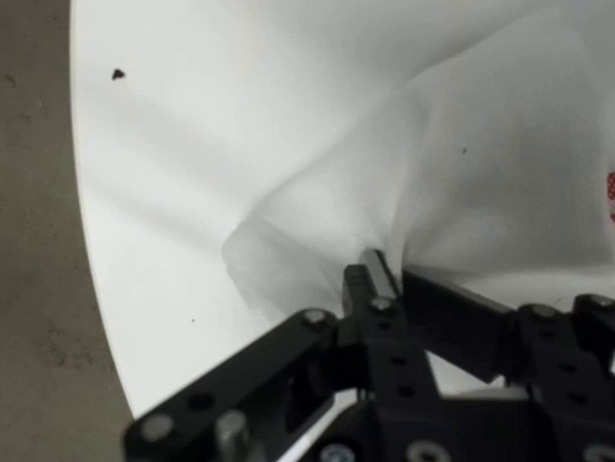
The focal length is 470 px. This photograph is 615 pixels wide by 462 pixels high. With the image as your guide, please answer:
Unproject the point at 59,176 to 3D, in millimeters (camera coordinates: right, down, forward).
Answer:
(-525, -114, 985)

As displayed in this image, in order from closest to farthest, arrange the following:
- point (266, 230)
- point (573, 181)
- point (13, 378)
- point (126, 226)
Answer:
point (573, 181), point (266, 230), point (126, 226), point (13, 378)

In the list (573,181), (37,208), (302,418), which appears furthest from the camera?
(37,208)

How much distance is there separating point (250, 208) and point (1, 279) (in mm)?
1117

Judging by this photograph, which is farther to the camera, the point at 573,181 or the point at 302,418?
the point at 573,181

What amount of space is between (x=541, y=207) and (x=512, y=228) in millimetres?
11

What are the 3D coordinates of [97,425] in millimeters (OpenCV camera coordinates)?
(-527, 487, 1171)

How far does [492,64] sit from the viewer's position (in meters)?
0.157

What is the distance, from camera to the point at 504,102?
0.511ft

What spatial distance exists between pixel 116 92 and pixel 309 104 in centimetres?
7.7

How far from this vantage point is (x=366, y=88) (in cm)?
17.7

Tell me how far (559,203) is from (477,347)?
61mm

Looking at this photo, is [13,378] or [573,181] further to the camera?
[13,378]

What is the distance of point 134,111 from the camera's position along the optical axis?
0.186m

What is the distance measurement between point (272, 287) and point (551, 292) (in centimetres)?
9.8

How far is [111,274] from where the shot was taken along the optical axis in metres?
0.210

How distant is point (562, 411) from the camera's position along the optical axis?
0.082 m

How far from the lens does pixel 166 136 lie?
0.189m

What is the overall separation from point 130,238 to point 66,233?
934 mm

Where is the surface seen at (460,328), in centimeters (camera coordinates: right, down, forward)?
(4.4, 2.8, 13.5)

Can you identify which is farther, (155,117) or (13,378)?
(13,378)

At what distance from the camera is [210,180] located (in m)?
0.193

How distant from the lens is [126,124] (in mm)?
188
